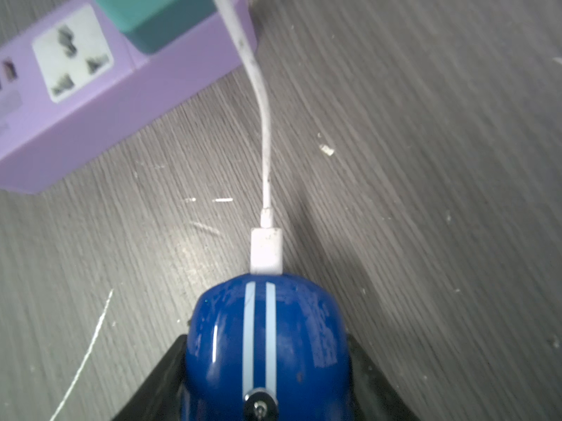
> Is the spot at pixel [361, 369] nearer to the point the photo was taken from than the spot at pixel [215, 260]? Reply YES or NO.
YES
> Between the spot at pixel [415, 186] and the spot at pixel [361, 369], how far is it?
The spot at pixel [361, 369] and the spot at pixel [415, 186] are 8 cm apart.
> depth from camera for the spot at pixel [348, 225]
The estimated depth of the spot at pixel [348, 225] from the camera is 11 cm.
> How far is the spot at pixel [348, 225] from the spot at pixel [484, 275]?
Measured in 3D, the distance from the spot at pixel [348, 225] to the spot at pixel [484, 275] is 6 cm.
